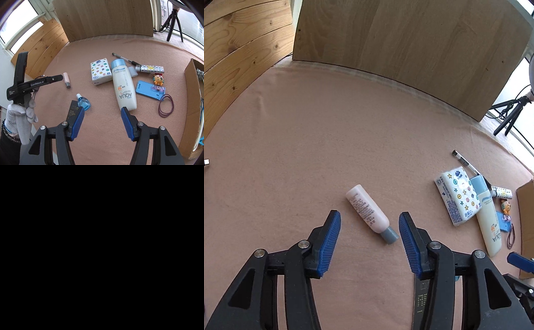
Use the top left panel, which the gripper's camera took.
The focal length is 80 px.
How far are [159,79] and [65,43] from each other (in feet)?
2.066

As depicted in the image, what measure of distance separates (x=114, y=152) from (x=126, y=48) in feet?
1.083

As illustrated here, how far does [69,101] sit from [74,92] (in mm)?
34

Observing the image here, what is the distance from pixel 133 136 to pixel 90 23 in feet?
1.613

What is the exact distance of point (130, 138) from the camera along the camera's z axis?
6.5cm

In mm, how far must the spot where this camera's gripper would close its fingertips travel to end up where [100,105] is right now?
66

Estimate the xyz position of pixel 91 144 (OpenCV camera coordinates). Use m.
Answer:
(-0.027, 0.137, 0.154)

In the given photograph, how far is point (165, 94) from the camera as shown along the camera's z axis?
0.463ft

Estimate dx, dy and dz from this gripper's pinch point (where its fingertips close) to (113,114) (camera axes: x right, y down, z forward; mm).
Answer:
(24, 27, 45)

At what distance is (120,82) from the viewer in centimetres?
17.7

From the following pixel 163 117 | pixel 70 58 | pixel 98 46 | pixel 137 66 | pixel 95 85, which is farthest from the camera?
pixel 70 58

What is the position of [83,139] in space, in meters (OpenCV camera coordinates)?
(-0.047, 0.132, 0.164)

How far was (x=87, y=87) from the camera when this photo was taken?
0.232 meters

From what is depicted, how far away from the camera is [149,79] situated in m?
0.183

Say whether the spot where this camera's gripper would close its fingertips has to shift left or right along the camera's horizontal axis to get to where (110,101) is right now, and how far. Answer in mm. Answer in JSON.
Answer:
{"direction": "right", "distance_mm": 20}

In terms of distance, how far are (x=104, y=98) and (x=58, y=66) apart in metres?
0.315

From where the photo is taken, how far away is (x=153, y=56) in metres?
0.208

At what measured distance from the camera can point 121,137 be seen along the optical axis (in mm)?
145

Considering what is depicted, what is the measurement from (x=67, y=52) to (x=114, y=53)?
0.298 metres

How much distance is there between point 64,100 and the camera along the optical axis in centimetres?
23.9

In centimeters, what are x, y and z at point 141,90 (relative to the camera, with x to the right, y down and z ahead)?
(9.5, 0.6, 17.4)

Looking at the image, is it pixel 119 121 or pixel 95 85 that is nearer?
pixel 119 121

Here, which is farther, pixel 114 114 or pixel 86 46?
pixel 86 46

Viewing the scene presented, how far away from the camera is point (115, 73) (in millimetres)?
192

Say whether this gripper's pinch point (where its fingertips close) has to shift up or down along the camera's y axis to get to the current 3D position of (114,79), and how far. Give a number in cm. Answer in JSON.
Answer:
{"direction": "up", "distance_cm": 5.8}

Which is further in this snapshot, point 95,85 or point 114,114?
point 95,85

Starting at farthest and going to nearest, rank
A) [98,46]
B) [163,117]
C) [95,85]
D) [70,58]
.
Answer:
[70,58], [98,46], [95,85], [163,117]
